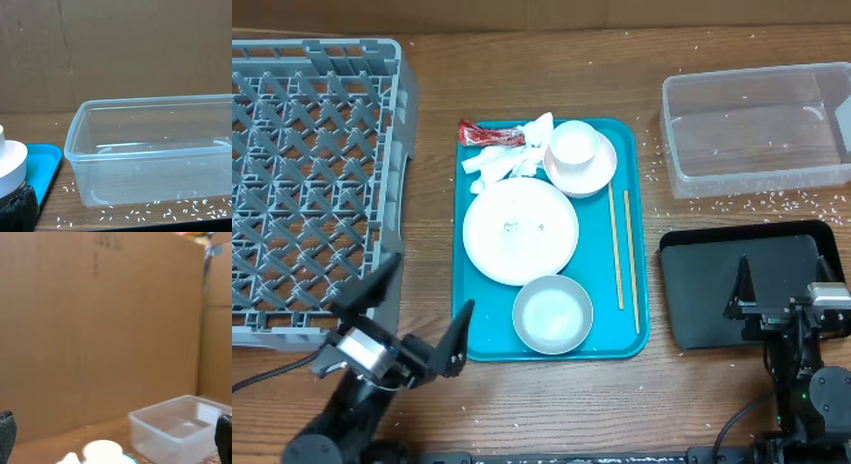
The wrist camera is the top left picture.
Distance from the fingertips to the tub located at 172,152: 7.7 inches.
